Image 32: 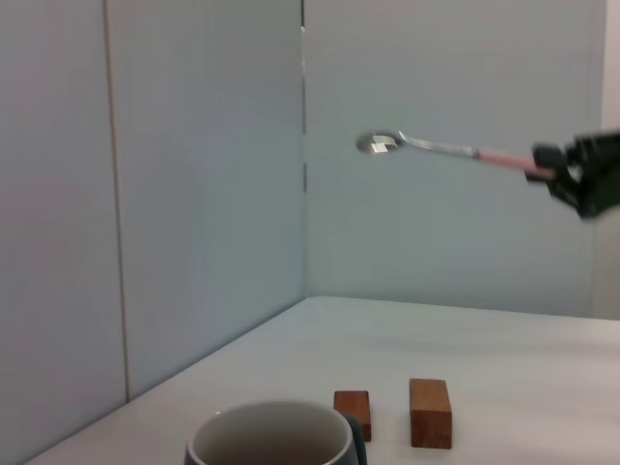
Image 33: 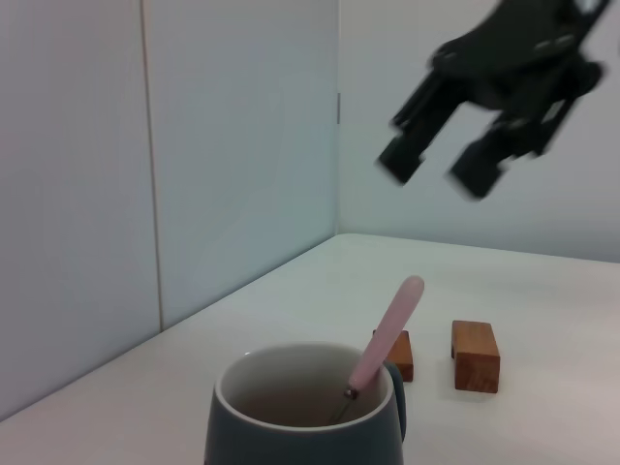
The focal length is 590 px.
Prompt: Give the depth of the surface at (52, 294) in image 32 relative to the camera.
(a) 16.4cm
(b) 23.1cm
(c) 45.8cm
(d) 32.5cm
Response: c

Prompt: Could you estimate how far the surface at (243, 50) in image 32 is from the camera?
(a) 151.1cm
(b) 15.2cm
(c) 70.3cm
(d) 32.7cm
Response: c

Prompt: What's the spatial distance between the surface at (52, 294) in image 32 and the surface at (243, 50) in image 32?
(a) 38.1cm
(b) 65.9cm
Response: a

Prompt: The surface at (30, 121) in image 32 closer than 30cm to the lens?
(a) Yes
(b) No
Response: b

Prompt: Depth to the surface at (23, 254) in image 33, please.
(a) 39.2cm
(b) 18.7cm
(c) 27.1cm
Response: a

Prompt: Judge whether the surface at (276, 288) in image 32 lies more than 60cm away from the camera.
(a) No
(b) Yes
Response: b

